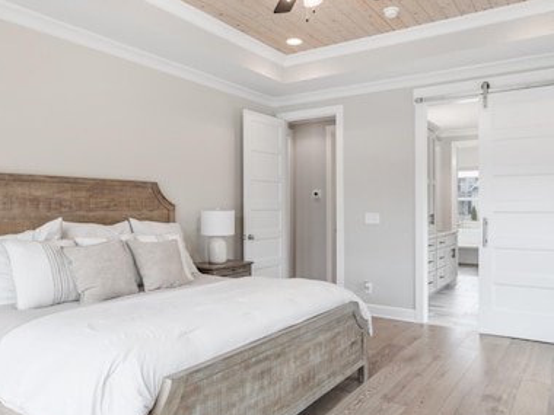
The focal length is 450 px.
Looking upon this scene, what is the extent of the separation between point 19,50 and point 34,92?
0.96 feet

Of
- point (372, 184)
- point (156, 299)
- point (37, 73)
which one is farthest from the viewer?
point (372, 184)

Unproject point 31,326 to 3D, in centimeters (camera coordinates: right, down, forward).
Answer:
(-112, 55, 212)

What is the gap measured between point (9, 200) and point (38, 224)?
257mm

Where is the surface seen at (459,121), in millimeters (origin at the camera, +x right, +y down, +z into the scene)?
(2952, -1385, 7139)

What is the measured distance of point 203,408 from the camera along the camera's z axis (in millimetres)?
1902

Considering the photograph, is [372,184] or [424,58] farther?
[372,184]

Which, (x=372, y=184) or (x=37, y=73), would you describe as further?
(x=372, y=184)

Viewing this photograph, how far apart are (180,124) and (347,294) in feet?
7.96

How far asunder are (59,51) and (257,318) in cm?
259

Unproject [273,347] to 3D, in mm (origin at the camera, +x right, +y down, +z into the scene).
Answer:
(-15, 712, 2306)

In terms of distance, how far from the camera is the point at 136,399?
165 centimetres

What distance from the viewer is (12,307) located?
260cm

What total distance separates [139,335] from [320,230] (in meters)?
4.60

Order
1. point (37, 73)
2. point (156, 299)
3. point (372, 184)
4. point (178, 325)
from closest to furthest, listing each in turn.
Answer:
point (178, 325) < point (156, 299) < point (37, 73) < point (372, 184)

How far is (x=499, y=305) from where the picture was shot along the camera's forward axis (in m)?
4.23

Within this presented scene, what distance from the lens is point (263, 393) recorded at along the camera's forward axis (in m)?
2.24

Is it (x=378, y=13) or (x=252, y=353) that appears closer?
(x=252, y=353)

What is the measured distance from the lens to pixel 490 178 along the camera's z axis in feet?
14.0

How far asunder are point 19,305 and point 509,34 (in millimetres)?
4056

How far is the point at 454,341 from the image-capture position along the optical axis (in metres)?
4.05

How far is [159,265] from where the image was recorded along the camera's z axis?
311 centimetres

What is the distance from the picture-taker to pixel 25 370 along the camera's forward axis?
6.38 ft
